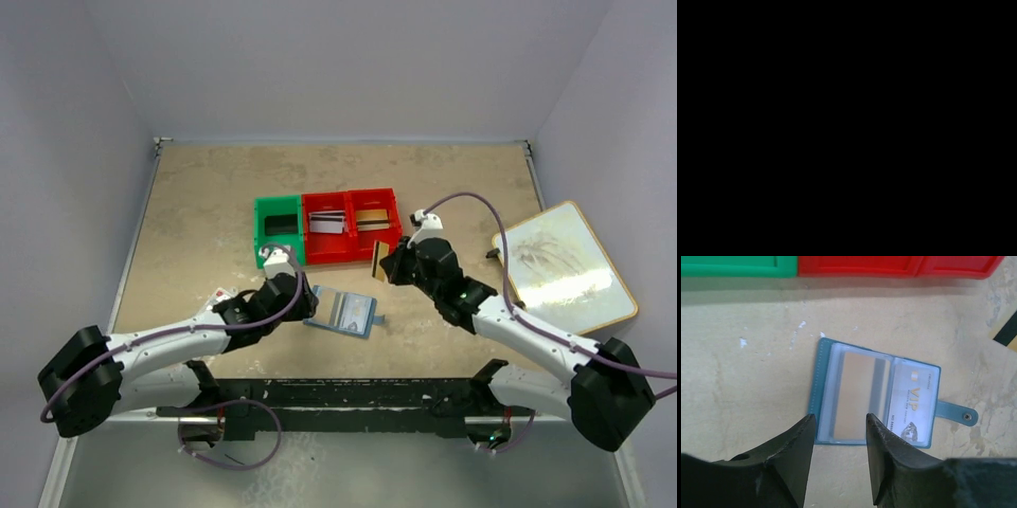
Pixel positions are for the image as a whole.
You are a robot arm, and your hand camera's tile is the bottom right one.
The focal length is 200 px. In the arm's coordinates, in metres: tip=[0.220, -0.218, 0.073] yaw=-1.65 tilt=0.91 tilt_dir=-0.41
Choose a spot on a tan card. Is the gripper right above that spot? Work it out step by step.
Tan card: at (856, 394)
Going straight down, the gripper lands at: (820, 410)
Offset right in the picture ≈ 0.038 m
Offset up in the picture ≈ 0.014 m
Picture right, in the arm's axes = (cos(yaw), sin(yaw)) = (cos(-1.65), sin(-1.65)) = (-0.079, -0.997)
Picture up, in the arm's axes = (-sin(yaw), cos(yaw)) = (0.997, -0.079)
Move = offset right × picture right + offset up × picture up = 0.038 × (-0.079, -0.997) + 0.014 × (0.997, -0.079) = (0.011, -0.039) m
Goal = tip + move = (0.220, -0.218) + (0.011, -0.039) = (0.231, -0.257) m
Length of the move = √(0.011² + (-0.039)²) = 0.041 m
Lined up (within 0.02 m)? 0.041 ≥ 0.02, so no
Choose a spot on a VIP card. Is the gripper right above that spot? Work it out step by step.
VIP card: at (912, 408)
Going straight down, the gripper lands at: (820, 410)
Offset right in the picture ≈ 0.107 m
Offset up in the picture ≈ -0.003 m
Picture right, in the arm's axes = (cos(yaw), sin(yaw)) = (cos(-1.65), sin(-1.65)) = (-0.079, -0.997)
Picture up, in the arm's axes = (-sin(yaw), cos(yaw)) = (0.997, -0.079)
Move = offset right × picture right + offset up × picture up = 0.107 × (-0.079, -0.997) + (-0.003) × (0.997, -0.079) = (-0.011, -0.106) m
Goal = tip + move = (0.220, -0.218) + (-0.011, -0.106) = (0.209, -0.324) m
Length of the move = √((-0.011)² + (-0.106)²) = 0.107 m
Lined up (within 0.02 m)? 0.107 ≥ 0.02, so no
